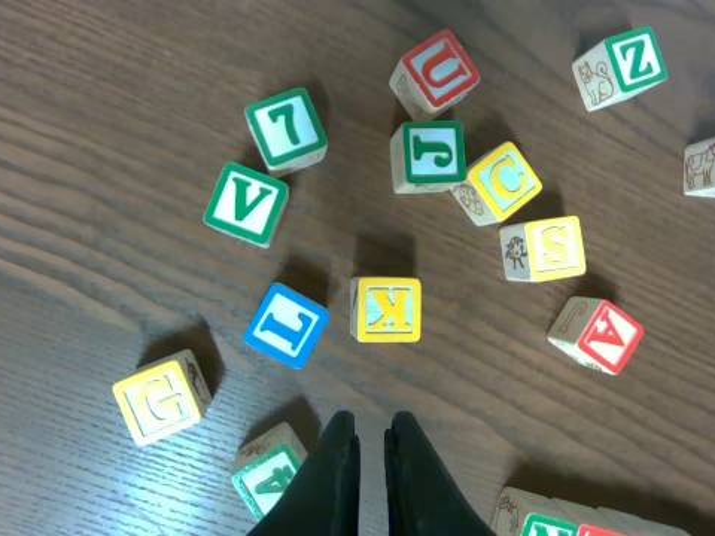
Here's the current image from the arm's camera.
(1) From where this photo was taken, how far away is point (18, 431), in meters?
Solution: ~0.23 meters
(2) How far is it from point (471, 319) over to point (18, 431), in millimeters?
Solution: ~232 millimeters
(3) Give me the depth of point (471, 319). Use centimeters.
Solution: ~26 centimeters
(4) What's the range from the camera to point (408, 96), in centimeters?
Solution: ~24 centimeters
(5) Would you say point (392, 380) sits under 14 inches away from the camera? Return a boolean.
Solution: true
